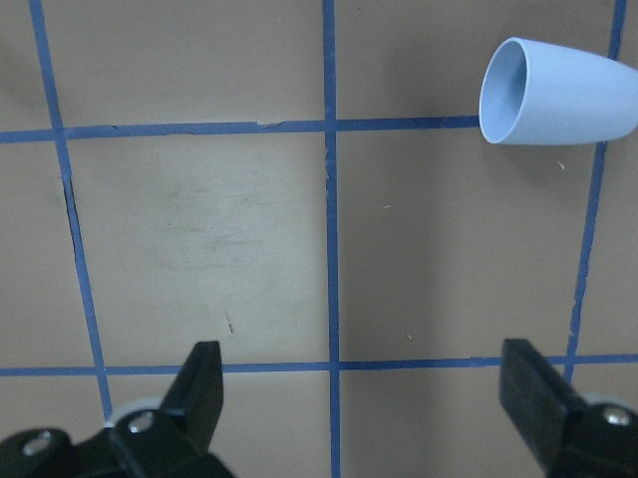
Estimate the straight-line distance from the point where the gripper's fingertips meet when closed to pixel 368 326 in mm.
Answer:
309

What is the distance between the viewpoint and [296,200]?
0.426 m

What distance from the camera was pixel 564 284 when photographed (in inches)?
17.75

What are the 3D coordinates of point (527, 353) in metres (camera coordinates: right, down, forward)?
(0.056, 0.033, 0.131)

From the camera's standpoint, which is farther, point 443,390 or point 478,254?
point 443,390

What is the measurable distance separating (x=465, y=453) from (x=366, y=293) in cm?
22.1

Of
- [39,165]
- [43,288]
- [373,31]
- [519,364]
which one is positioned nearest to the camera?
[519,364]

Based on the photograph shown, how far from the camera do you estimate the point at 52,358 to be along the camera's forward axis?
47.3 cm

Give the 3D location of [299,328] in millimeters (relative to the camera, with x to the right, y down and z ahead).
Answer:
(-27, 90, 464)

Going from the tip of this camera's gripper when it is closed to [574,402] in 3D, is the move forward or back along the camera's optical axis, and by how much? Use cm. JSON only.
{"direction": "back", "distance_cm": 5.2}

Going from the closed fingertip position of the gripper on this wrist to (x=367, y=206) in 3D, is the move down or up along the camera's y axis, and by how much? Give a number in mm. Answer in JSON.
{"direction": "up", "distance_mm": 67}

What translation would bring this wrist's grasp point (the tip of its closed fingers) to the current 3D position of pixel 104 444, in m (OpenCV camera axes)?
(-0.058, 0.005, -0.062)

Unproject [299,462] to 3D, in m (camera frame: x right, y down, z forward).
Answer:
(-0.030, 0.247, 0.511)

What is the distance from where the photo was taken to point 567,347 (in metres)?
0.470

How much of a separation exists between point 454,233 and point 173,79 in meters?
0.284

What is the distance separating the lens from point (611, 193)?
0.425m

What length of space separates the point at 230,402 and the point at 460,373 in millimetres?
240

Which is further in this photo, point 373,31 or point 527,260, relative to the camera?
point 527,260

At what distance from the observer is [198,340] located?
467 millimetres

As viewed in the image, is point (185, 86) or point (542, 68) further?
point (185, 86)

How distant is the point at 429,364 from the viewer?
47.6 cm

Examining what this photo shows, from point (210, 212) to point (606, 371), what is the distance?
430 mm

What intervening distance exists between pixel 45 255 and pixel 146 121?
16.5cm

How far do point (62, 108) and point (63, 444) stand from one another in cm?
38.6

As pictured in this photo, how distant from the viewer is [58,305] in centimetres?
45.6

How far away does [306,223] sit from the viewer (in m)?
0.433

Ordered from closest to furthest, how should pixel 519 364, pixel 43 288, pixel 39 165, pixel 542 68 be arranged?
pixel 519 364
pixel 542 68
pixel 39 165
pixel 43 288
